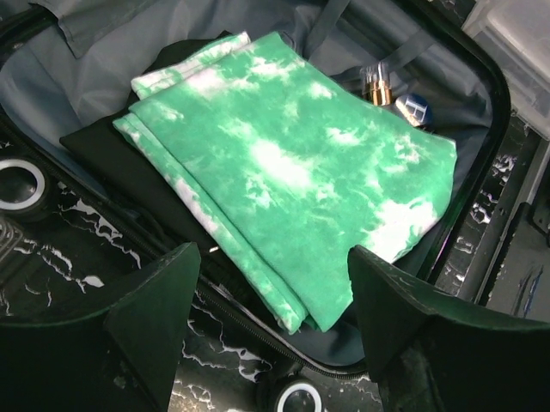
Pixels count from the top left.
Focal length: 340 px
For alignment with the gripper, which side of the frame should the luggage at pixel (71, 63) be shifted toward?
Right
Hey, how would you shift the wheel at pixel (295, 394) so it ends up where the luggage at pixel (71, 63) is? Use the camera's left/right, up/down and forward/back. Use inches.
8.5 inches left / 12.4 inches up / 0.4 inches forward
